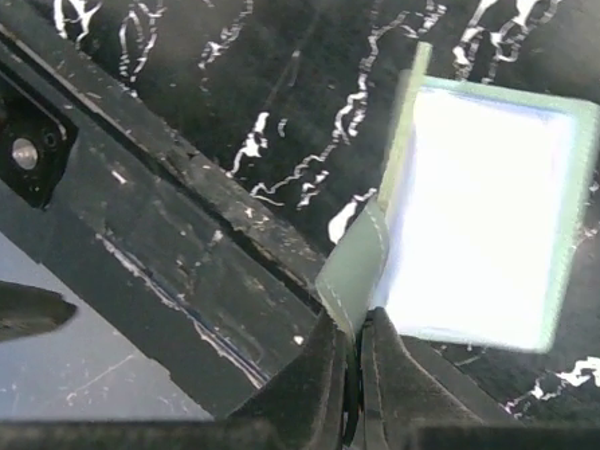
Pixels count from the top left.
What distance is the surface at column 338, row 10 from the camera at in centimetres?
27.5 centimetres.
Can you tell how far the surface at column 128, row 267 is from the camera in centimetres?
39.0 centimetres.
Report the depth value at the surface at column 224, row 77. Use centimetres.
31.5 centimetres.
Estimate the camera's range to the surface at column 203, row 296. Use centimetres.
37.1 centimetres.
Tell me the distance from the viewpoint to the surface at column 12, row 251. Use centimetres.
44.2 centimetres.
Straight-line distance, the surface at column 128, row 267 to the surface at column 12, row 251 in centimetres?
10.9 centimetres.
From the camera's point of view, is the surface at column 345, row 47 more than 13 centimetres away? (yes/no)
Yes.
